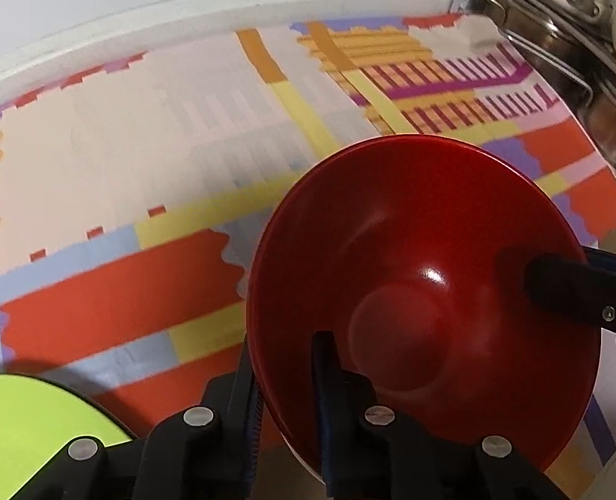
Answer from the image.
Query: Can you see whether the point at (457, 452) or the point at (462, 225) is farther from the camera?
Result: point at (462, 225)
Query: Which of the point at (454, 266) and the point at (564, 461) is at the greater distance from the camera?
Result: point at (564, 461)
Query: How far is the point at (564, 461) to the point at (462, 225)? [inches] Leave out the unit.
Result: 8.7
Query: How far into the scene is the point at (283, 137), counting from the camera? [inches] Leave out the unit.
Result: 12.3
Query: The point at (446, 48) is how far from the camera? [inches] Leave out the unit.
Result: 17.6
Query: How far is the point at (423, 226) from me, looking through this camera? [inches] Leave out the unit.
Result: 5.8
